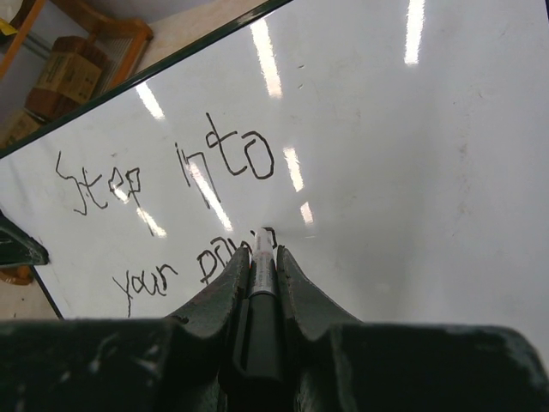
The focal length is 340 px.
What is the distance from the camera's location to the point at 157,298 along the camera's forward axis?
0.28m

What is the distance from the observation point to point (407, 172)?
0.19m

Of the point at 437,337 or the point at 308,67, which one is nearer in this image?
the point at 437,337

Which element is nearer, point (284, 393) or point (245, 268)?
point (284, 393)

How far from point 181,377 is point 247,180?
0.18 metres

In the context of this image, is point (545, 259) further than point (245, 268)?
Yes

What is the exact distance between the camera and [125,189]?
0.828 feet

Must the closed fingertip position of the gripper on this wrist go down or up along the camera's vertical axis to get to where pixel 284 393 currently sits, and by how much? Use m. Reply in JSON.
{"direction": "down", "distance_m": 0.016}

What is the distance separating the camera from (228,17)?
53.7 cm

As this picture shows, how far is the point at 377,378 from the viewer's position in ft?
0.10

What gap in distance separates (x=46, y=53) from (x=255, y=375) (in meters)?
0.81

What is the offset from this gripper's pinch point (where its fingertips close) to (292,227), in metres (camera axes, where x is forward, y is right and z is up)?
(0.071, 0.016, 0.008)

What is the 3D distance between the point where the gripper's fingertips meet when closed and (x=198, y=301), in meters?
0.06

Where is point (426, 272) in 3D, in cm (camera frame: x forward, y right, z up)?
(20.3, 9.2, -3.9)

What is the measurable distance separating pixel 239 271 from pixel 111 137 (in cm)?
18.1

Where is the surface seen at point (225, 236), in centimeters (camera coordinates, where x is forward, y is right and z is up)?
(23.8, -3.5, -1.9)

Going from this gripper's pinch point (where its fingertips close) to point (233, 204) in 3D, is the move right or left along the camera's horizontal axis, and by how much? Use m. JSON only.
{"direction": "left", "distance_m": 0.024}

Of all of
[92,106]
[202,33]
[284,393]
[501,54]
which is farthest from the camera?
[202,33]

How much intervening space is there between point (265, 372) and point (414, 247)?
0.519ft

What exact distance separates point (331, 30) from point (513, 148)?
0.11 meters

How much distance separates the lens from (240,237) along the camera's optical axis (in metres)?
0.23

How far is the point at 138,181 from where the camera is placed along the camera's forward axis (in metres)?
0.25

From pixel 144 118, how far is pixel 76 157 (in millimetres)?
74

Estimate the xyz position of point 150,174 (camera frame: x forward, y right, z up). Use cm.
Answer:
(24.1, -8.9, 2.5)

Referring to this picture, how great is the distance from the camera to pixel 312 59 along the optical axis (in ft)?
0.60

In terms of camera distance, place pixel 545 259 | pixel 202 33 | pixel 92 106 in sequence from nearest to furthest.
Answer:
pixel 545 259 < pixel 92 106 < pixel 202 33

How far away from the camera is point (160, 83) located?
8.48 inches
